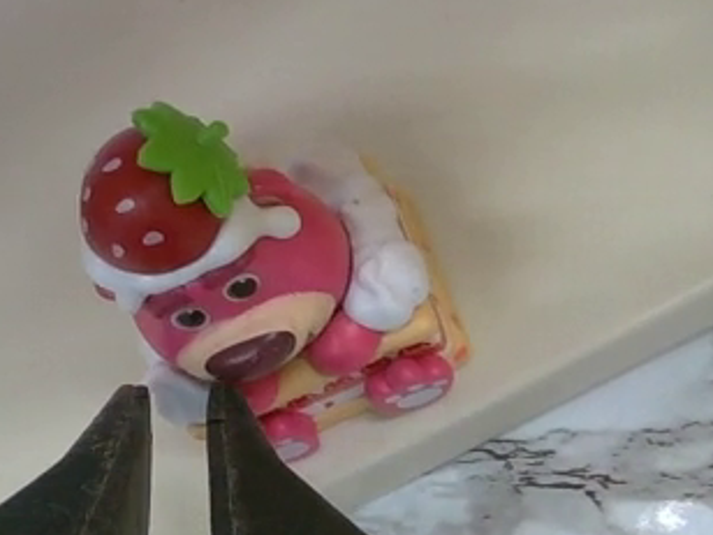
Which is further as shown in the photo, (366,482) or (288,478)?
(366,482)

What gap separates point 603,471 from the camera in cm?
18.2

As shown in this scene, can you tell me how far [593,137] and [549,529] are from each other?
0.07 meters

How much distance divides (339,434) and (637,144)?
7.5 centimetres

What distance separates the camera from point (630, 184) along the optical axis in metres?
0.17

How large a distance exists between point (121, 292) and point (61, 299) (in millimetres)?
88

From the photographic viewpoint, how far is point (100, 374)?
19.9 cm

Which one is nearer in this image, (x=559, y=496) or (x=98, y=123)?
(x=559, y=496)

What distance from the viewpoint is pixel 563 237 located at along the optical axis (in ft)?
0.56

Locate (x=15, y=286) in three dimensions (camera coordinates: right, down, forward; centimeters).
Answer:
(-8.4, 0.5, 21.5)

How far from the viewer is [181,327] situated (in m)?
0.13

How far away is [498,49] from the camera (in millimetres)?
185

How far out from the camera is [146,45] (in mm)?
220

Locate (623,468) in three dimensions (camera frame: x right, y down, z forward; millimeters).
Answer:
(50, 38, 180)

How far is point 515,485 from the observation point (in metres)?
0.19

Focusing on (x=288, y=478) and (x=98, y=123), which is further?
(x=98, y=123)

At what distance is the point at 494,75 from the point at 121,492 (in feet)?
0.39

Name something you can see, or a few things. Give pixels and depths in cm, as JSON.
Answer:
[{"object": "red-pink strawberry bear toy", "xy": [258, 290], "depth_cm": 13.3}, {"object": "bottom panel", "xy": [397, 10], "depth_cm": 19.6}]
